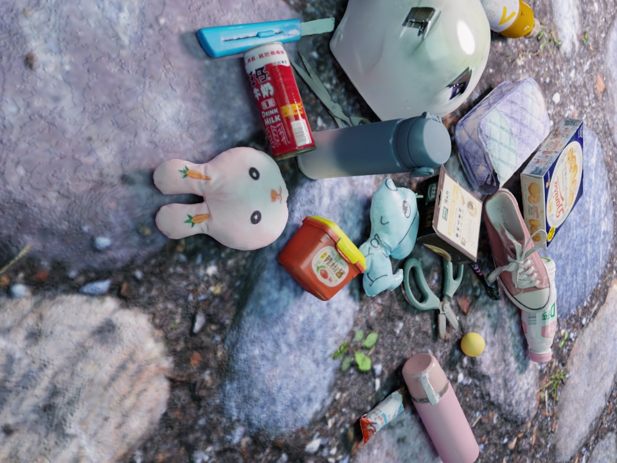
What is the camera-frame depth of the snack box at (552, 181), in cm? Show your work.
Opposite edges: (583, 126), (524, 218)
True size parallel to the image plane: about 20.7 cm
Size in pixels = sqrt((583 - 524)^2 + (218 - 126)^2) = 109 px
Focal length: about 590 px
Depth = focal length * true size / size in pixels = 590 * 20.7 / 109 = 112.0 cm
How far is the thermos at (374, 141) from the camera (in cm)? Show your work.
Opposite edges: (298, 166), (450, 139)
True size parallel to the image plane: about 18.7 cm
Size in pixels = sqrt((450 - 298)^2 + (166 - 139)^2) = 154 px
Depth = focal length * true size / size in pixels = 590 * 18.7 / 154 = 71.6 cm
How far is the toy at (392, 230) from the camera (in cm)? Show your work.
Opposite edges: (403, 187), (373, 297)
True size parallel to the image plane: about 16.6 cm
Size in pixels = sqrt((403 - 373)^2 + (297 - 187)^2) = 114 px
Depth = focal length * true size / size in pixels = 590 * 16.6 / 114 = 85.9 cm
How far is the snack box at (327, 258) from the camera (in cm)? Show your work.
Opposite edges: (305, 217), (361, 274)
True size parallel to the image plane: about 10.2 cm
Size in pixels = sqrt((361 - 305)^2 + (274 - 217)^2) = 80 px
Depth = focal length * true size / size in pixels = 590 * 10.2 / 80 = 75.2 cm
